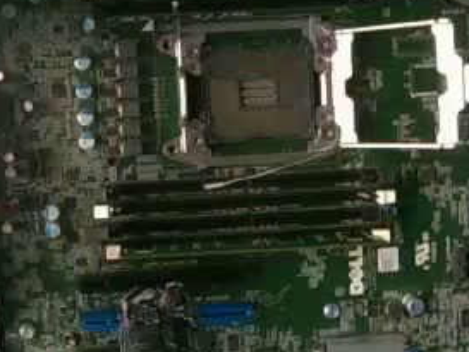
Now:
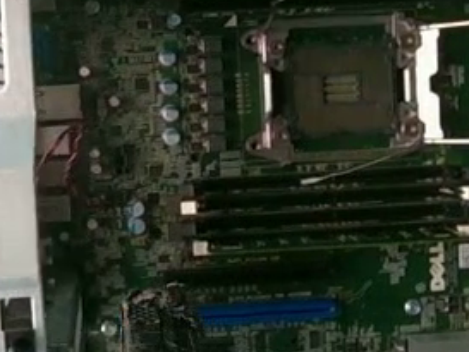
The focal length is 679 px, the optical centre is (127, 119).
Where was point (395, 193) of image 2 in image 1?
[313, 197]
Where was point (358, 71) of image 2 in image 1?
[275, 75]
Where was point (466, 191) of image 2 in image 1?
[381, 195]
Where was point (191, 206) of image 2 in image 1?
[104, 211]
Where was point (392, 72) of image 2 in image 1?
[310, 77]
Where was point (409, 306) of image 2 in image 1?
[328, 310]
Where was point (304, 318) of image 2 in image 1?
[223, 322]
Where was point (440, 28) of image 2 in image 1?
[355, 32]
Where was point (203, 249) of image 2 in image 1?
[116, 253]
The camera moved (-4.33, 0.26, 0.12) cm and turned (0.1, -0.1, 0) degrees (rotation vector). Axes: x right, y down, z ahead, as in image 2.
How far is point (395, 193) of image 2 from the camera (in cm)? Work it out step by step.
In image 1: (313, 197)
Lens distortion: small
Without the rotation = (313, 197) rotated by (-0.1, 0.1, 0) degrees = (314, 198)
Disparity in x = 314 - 395 = -81 px
Pixels from centre = 314 - 127 = 187 px
Depth = (focal length × move right - pixels from centre × move ahead) / disparity = (679 × (-4.33) - 187 × 0.12) / (-81) = (-2940.07 - 22.44) / (-81) = -2962.51 / (-81) = 36.6 cm
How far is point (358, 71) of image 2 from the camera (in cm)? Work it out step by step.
In image 1: (275, 75)
Lens distortion: small
Without the rotation = (275, 75) rotated by (-0.1, 0.1, 0) degrees = (276, 76)
Disparity in x = 276 - 358 = -82 px
Pixels from centre = 276 - 127 = 149 px
Depth = (focal length × move right - pixels from centre × move ahead) / disparity = (679 × (-4.33) - 149 × 0.12) / (-82) = (-2940.07 - 17.88) / (-82) = -2957.95 / (-82) = 36.1 cm
